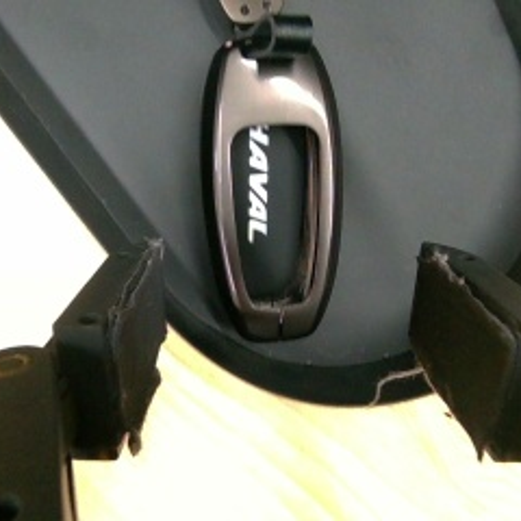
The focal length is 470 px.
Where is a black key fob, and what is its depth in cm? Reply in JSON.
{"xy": [272, 153], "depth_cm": 14.2}
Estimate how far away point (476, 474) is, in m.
0.19
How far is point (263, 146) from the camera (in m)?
0.14
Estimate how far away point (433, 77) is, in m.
0.15
